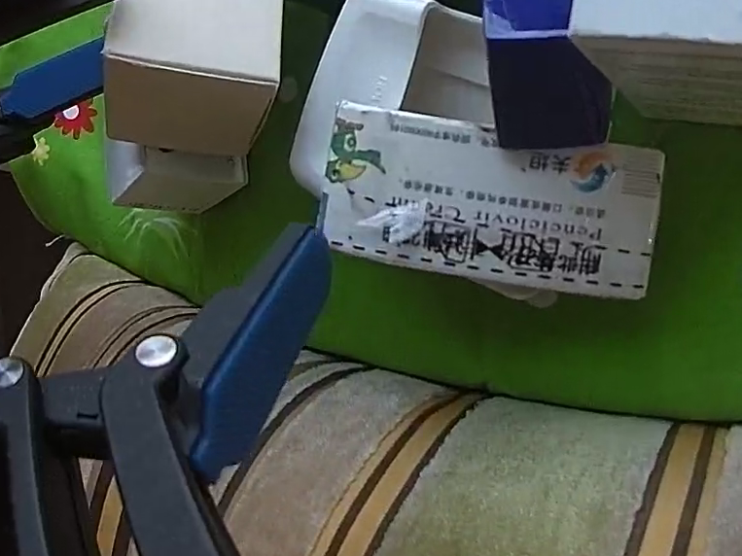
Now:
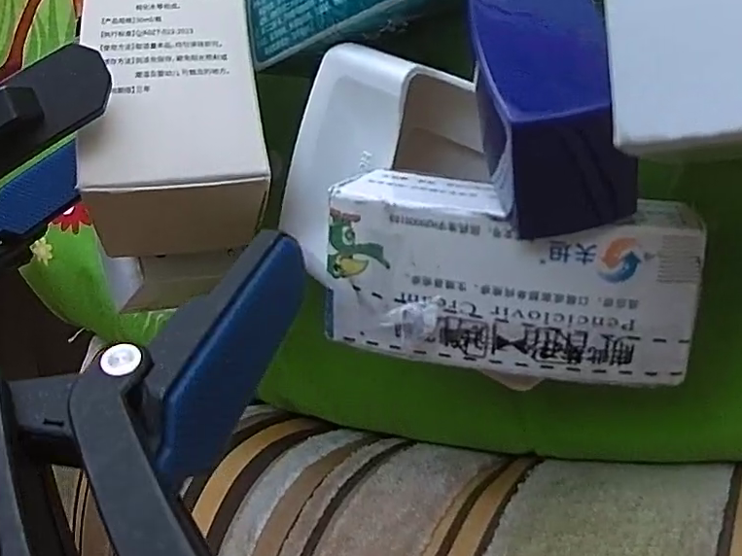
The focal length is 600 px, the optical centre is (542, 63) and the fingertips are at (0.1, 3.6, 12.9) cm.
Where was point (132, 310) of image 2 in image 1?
[122, 206]
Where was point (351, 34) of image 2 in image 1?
out of view
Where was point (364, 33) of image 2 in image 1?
out of view
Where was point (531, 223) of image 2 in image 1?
[513, 134]
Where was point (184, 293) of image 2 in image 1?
[180, 194]
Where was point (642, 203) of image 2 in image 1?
[615, 133]
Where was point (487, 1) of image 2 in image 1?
out of view
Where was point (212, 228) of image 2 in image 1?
[219, 130]
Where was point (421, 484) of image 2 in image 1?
[375, 400]
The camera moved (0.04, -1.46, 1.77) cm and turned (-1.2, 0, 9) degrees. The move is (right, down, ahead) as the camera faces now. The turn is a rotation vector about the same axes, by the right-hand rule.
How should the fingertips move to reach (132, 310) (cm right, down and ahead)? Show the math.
Match in image 1: (122, 206)
Lens distortion: too large to triangulate
Estimated depth ~ 15.7 cm
Right of the camera ~ -14.0 cm
Down from the camera ~ 8.5 cm
From the fingertips = (right, down, depth) - fingertips = (-14.0, 8.5, 15.7) - (0.1, 3.6, 12.9) = (-14.1, 4.9, 2.8) cm
Between the fingers? no
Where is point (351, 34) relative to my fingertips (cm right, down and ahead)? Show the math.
Match in image 1: out of view, so can't triangulate
Estimated depth ~ 15.0 cm
Right of the camera = (x - centre x) * depth / focal length = (351 - 542) * 15.0 / 600 = -4.8 cm
Down from the camera = (y - centre y) * depth / focal length = (34 - 63) * 15.0 / 600 = -0.7 cm
From the fingertips = (right, down, depth) - fingertips = (-4.8, -0.7, 15.0) - (0.1, 3.6, 12.9) = (-4.9, -4.3, 2.1) cm
Between the fingers? no
